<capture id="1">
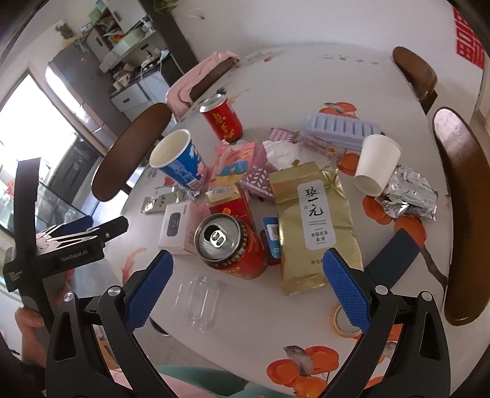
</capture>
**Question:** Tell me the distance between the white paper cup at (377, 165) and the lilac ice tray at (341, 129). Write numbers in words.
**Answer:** thirteen centimetres

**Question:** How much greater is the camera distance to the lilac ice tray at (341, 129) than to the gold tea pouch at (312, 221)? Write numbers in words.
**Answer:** nine centimetres

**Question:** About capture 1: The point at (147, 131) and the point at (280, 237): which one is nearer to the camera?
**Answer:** the point at (280, 237)

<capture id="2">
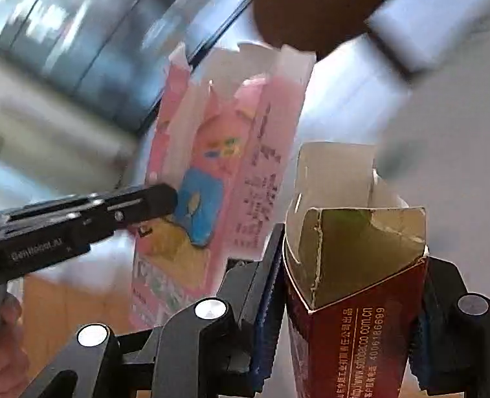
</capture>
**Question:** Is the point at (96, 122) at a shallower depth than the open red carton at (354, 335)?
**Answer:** no

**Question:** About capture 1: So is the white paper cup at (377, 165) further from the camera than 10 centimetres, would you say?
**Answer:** yes

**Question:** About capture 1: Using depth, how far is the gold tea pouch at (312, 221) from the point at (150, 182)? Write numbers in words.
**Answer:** forty-three centimetres

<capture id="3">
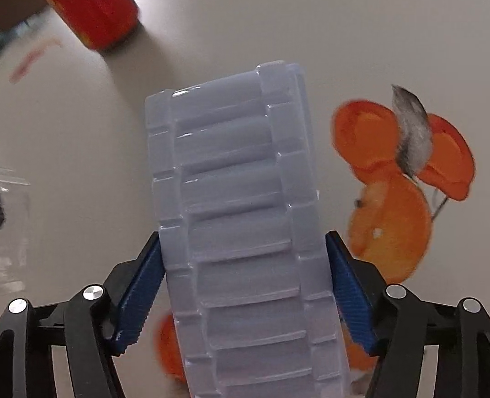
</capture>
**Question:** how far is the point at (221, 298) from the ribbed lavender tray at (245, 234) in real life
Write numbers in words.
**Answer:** three centimetres

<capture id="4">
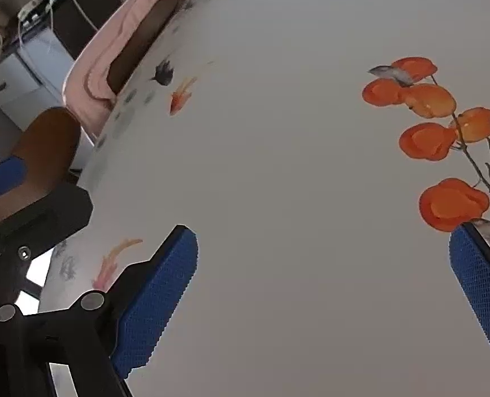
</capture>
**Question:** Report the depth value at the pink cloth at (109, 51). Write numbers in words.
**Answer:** seventy-two centimetres

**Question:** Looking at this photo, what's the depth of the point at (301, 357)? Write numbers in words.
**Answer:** twenty-seven centimetres

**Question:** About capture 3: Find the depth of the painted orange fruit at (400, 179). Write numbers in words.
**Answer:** fifteen centimetres

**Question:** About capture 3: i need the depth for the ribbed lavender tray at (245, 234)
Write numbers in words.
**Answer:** eleven centimetres

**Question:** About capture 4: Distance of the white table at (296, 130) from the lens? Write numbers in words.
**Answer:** forty centimetres

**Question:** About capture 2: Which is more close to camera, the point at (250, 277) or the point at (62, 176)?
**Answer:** the point at (250, 277)

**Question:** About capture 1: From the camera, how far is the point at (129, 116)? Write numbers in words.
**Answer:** one hundred fifty centimetres

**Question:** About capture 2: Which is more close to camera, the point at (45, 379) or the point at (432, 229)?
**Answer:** the point at (45, 379)

